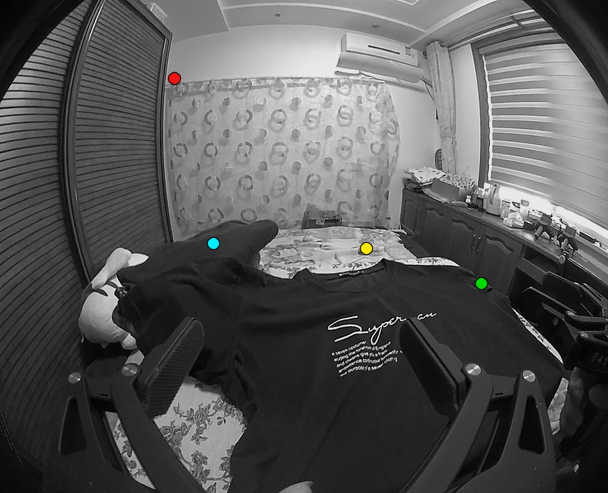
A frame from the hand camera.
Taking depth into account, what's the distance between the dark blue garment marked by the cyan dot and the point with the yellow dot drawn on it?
110.9 centimetres.
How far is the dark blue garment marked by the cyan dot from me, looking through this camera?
38.1 centimetres.
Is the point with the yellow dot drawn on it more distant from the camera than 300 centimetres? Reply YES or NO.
NO.
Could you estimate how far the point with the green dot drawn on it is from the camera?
40.2 centimetres.
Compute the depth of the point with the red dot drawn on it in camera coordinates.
157.0 centimetres.
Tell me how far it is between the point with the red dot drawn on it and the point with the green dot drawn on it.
271.1 centimetres.
